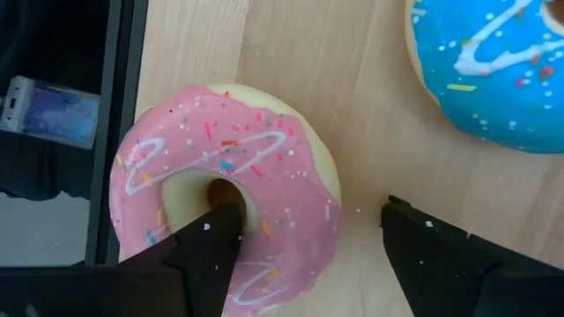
> For a loop over y counting down from height-1 in top-left-origin pixel coordinates, which is reached first, the pink-iced donut @ (224, 132) or the blue-iced donut @ (488, 47)?
[A] the pink-iced donut
[B] the blue-iced donut
[A]
> If the blue-iced donut @ (488, 47) slid steadily leftward across the picture while the pink-iced donut @ (224, 132) stayed put, would their side-to-side gap shrink at first?
[A] no
[B] yes
[B]
> If this photo were rotated 90 degrees counterclockwise, would the pink-iced donut @ (224, 132) be above or below the blue-iced donut @ (488, 47)?
[A] below
[B] above
[A]
> Which is nearer to bumping into the bottom border of the picture: the blue-iced donut @ (488, 47) or the pink-iced donut @ (224, 132)?
[A] the blue-iced donut
[B] the pink-iced donut
[B]
